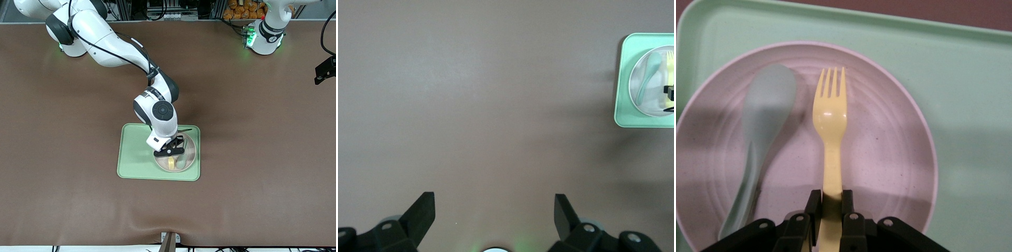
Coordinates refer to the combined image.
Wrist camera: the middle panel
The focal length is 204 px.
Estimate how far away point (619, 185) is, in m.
0.652
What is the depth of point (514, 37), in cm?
57.0
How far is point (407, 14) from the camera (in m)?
0.561
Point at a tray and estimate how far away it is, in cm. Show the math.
Pixel: (621, 78)
Endpoints: (643, 33), (643, 127)
Apparent span = 127 - 33 = 94 px
True span ≈ 27.0 cm
Distance = focal length * true span / apparent span = 204 * 27.0 / 94 = 58.6 cm
